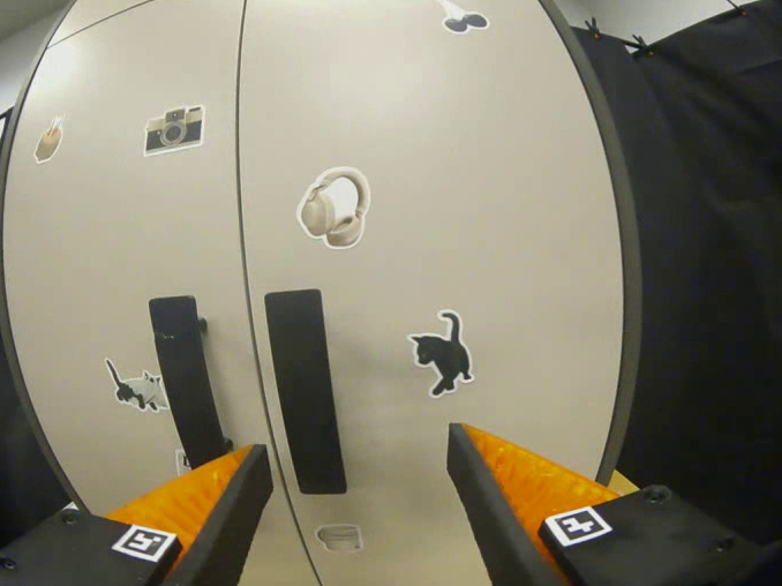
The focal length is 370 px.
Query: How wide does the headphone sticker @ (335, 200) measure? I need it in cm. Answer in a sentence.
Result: The headphone sticker @ (335, 200) has a width of 4.3 centimeters.
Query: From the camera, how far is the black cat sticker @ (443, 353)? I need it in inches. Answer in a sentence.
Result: From where the picture was taken, the black cat sticker @ (443, 353) is about 9.2 inches away.
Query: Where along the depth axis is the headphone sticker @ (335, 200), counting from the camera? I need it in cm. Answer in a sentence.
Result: The headphone sticker @ (335, 200) has a depth from the camera of 22.9 centimeters.
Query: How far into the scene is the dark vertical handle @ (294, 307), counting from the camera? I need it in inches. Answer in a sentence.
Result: Looking through the camera, the dark vertical handle @ (294, 307) is about 7.8 inches away.
